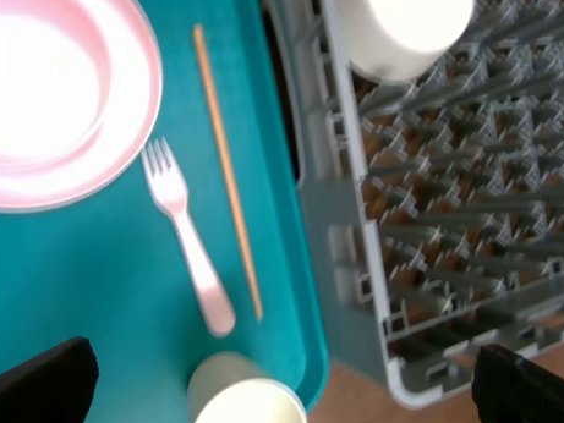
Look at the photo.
Operator: Figure out the three-component gripper-frame offset to the pink plate near x=28, y=82.
A. 18 centimeters left, 4 centimeters up and 21 centimeters forward B. 18 centimeters right, 4 centimeters up and 21 centimeters forward C. 18 centimeters right, 4 centimeters down and 21 centimeters forward D. 18 centimeters left, 4 centimeters down and 21 centimeters forward
Robot: A.
Operator: What's the approach distance from the fingertips to the white fork near x=160, y=168?
A. 6 centimeters B. 42 centimeters C. 11 centimeters D. 22 centimeters
Robot: D.
Operator: How far apart are the jaw tips and the teal tray near x=14, y=283?
A. 16 centimeters B. 26 centimeters
Robot: B.
Operator: Is the white fork near x=160, y=168 right of the gripper or left of it?
A. left B. right
Robot: A.
